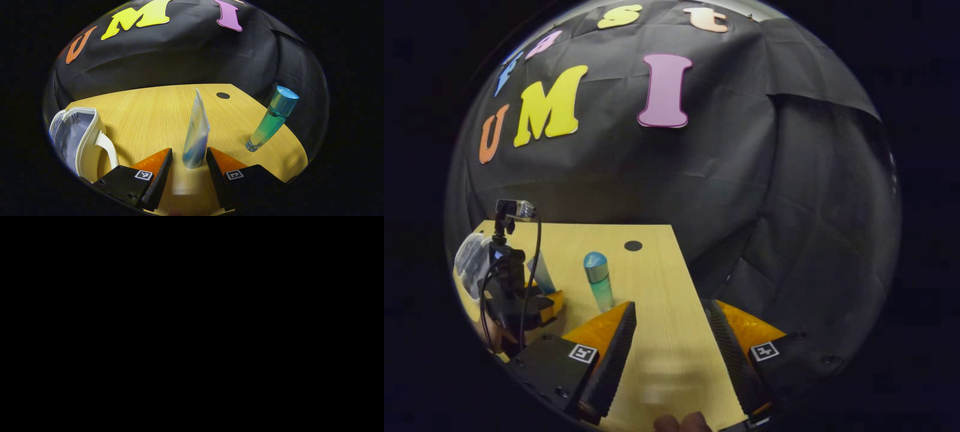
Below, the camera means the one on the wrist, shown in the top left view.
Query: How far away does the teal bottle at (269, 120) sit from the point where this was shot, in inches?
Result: Approx. 4.0 in
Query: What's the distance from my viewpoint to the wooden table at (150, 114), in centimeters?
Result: Approx. 23.2 cm
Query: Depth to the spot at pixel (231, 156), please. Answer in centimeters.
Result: Approx. 14.2 cm
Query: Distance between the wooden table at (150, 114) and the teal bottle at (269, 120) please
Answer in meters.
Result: Approx. 0.257 m
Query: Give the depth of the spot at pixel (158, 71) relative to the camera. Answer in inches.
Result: Approx. 13.5 in
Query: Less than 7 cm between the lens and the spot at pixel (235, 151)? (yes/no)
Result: No
